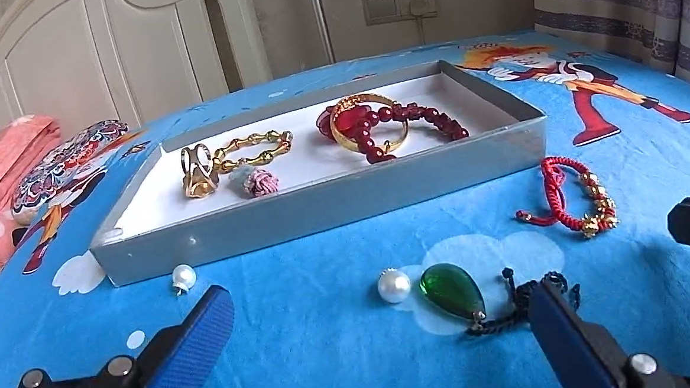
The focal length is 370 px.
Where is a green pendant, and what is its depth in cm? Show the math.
Location: (447, 285)
Edge pixels: (442, 310), (470, 275)
Size in pixels = √((470 - 442)² + (310 - 275)²) = 45 px
Actual size ≈ 1.8 cm
Distance from the camera = focal length × actual size / size in pixels = 370 × 1.8 / 45 = 14.8 cm
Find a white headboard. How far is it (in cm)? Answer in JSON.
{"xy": [95, 42], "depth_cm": 75.4}
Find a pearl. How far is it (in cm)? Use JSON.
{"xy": [394, 285], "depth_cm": 14.5}
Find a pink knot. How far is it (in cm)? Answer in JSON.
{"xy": [259, 181], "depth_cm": 23.1}
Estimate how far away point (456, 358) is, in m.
0.121
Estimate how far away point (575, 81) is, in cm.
33.4
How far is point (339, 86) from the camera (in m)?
0.328
